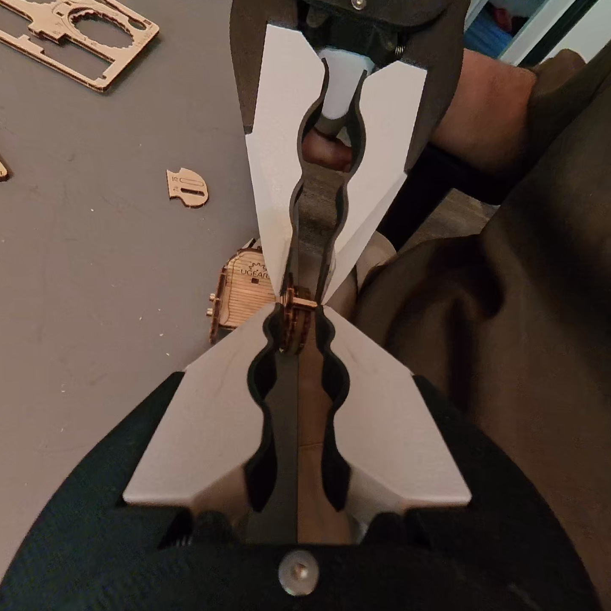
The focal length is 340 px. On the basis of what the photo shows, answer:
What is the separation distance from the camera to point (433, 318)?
0.23 m

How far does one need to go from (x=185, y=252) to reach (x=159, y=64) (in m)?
0.15

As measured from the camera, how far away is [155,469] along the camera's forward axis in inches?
2.59

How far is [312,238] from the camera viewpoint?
0.798ft

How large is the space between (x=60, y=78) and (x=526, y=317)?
11.62 inches

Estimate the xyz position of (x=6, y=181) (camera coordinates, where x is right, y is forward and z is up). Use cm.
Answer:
(-13.4, 16.0, 5.4)

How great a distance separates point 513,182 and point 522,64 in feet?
1.19

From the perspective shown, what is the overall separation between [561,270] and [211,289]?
0.637 ft

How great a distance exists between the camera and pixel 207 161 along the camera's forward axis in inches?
8.93

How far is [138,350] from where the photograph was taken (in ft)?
0.48

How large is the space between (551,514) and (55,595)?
82mm

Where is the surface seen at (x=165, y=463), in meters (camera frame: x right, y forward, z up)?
(-0.028, 0.067, -0.033)

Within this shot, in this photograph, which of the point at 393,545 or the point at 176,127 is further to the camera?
the point at 176,127

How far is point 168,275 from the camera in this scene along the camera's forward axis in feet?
0.57

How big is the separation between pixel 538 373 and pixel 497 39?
4.45 meters

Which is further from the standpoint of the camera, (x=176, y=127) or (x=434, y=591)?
(x=176, y=127)

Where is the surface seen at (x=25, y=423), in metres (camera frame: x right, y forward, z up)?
(-0.099, 0.117, -0.042)

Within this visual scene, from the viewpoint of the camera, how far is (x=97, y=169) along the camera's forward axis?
0.609 ft

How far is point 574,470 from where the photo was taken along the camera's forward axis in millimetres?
154

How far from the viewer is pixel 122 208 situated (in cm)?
18.0
